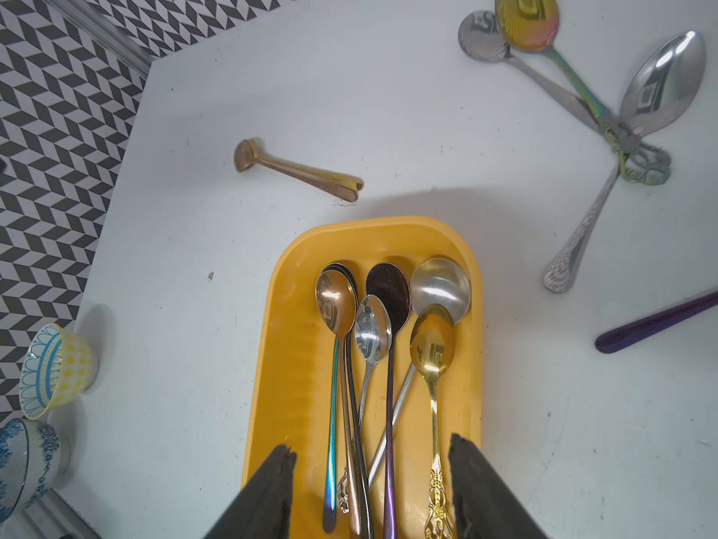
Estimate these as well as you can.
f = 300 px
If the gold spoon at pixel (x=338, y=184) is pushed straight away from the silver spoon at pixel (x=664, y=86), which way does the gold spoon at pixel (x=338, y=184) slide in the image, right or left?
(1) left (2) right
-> 1
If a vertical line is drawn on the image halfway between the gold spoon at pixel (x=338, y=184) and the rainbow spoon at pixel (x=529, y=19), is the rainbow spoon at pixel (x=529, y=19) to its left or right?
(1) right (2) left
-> 1
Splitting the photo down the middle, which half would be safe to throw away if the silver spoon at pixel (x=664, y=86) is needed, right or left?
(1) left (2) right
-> 1
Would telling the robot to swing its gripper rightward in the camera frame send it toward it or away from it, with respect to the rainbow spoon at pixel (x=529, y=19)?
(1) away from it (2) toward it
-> 2
